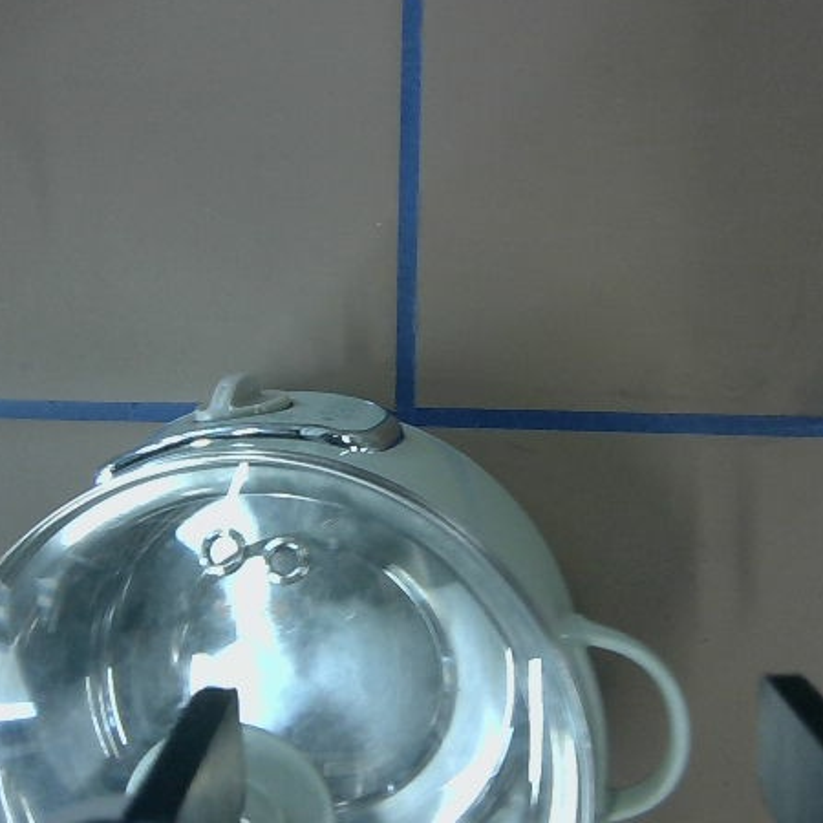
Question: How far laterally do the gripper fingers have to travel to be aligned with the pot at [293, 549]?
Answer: 0.075 meters to the left.

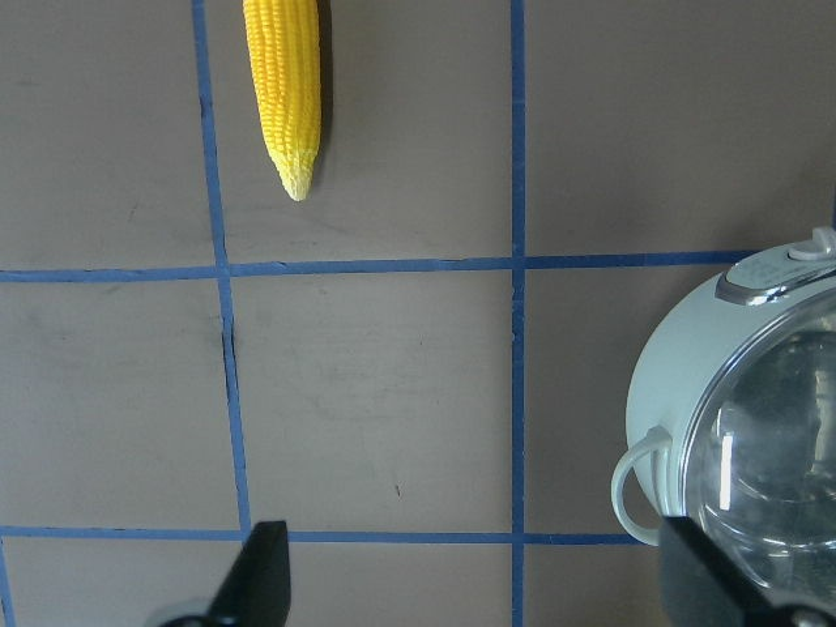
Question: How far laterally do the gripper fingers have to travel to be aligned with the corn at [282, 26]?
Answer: 0.108 meters to the left.

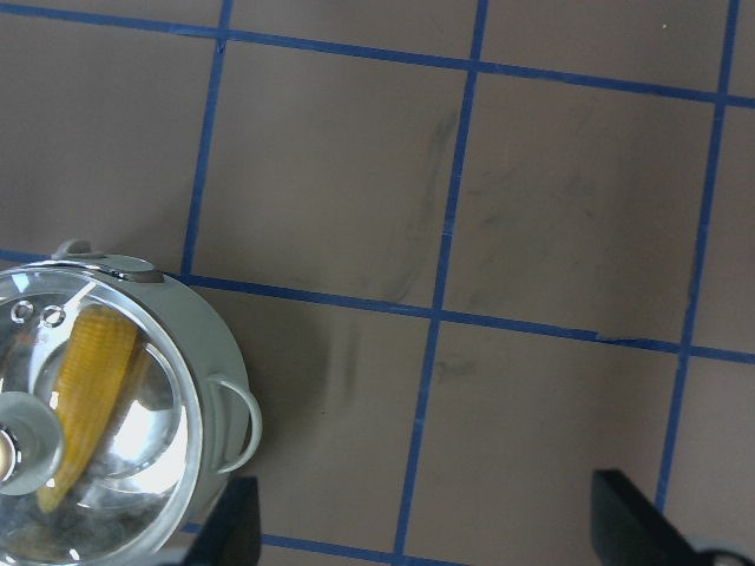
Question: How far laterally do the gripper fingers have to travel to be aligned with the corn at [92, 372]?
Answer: 0.242 meters to the left.

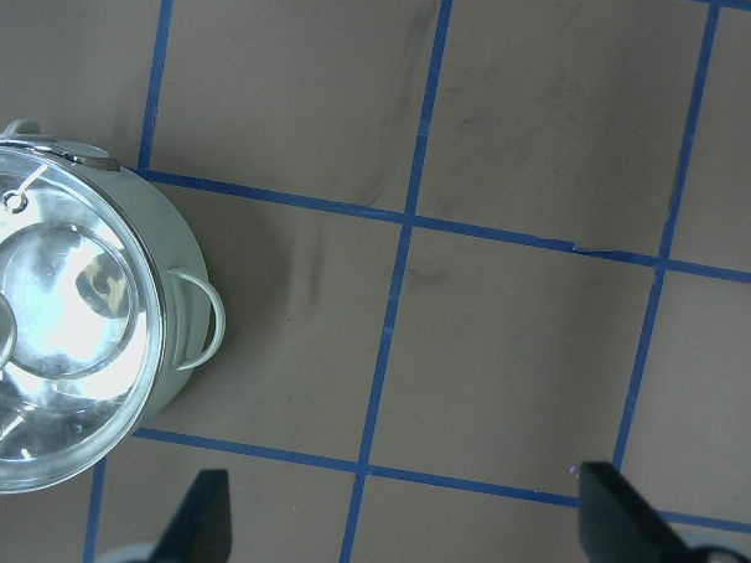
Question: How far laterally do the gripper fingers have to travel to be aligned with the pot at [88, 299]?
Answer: 0.241 meters to the left.

